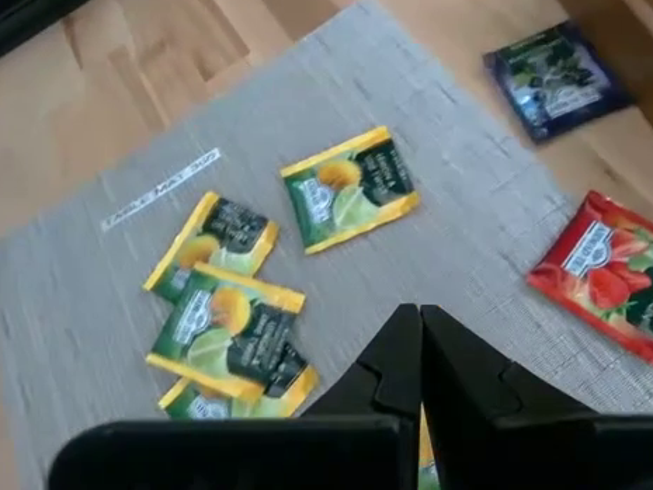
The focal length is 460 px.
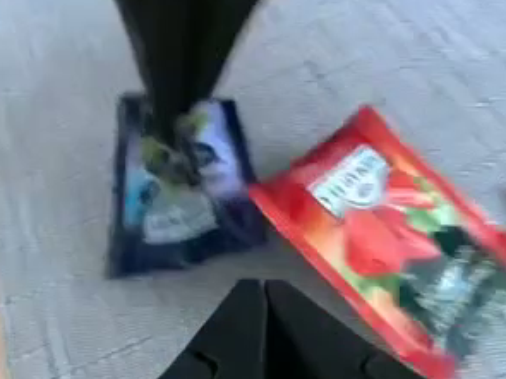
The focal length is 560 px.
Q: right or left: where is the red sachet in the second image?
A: Right.
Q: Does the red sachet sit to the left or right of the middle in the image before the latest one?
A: Right.
